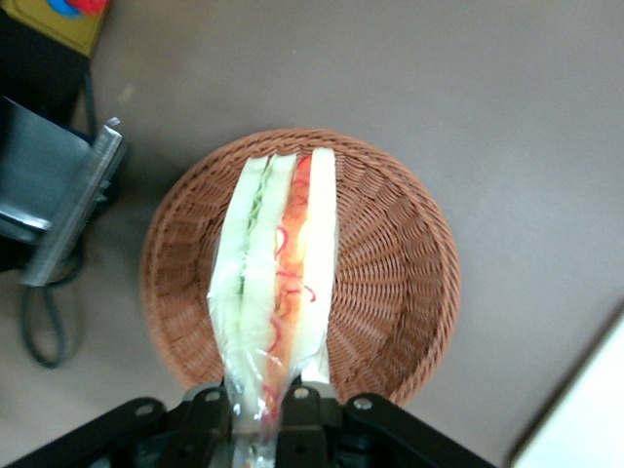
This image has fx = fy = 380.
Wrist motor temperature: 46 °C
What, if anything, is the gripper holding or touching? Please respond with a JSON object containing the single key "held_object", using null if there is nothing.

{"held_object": "sandwich in clear plastic wrapping"}

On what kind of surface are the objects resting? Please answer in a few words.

A plain grey surface.

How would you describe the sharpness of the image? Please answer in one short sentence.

The image is somewhat soft and slightly blurry.

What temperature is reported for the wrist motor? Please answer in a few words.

46 °C

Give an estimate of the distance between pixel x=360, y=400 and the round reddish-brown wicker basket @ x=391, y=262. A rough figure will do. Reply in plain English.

Measured point to point, pixel x=360, y=400 and the round reddish-brown wicker basket @ x=391, y=262 are 0.29 m apart.

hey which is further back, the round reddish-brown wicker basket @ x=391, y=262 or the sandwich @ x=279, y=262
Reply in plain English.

Of the round reddish-brown wicker basket @ x=391, y=262 and the sandwich @ x=279, y=262, the camera is farther from the round reddish-brown wicker basket.

